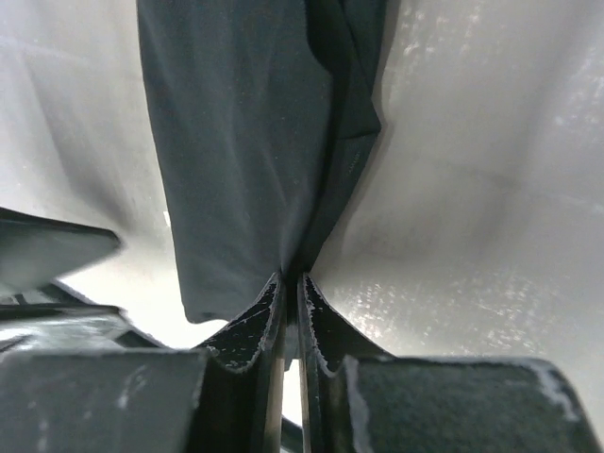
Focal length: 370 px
what is distance of the surface at (578, 322) to the camera
Roughly is fine. Tell me briefly. Answer: Close to 104 mm.
Which is closer to where the photo was taken from, the surface at (188, 65) or the surface at (92, 270)? Tell me briefly. Answer: The surface at (188, 65) is closest.
Who's farther from the camera here, the surface at (132, 29) or the surface at (153, 209)? Tell me briefly. Answer: The surface at (153, 209) is further.
So how far away from us is the surface at (482, 86) in this picture? Roughly is fine. Tell me briefly. Answer: 86 mm.
How distant is the surface at (92, 270) from the surface at (188, 65)? Roughly is fine. Tell me briefly. Answer: About 188 mm apart.
Say whether the surface at (90, 254) is located less than 80 mm from the camera that shot this. Answer: no
How far would I have to move to get from the surface at (578, 322) to the surface at (153, 209) in a straight line? Roughly is fine. Tell me briefly. Answer: It comes to 172 mm.
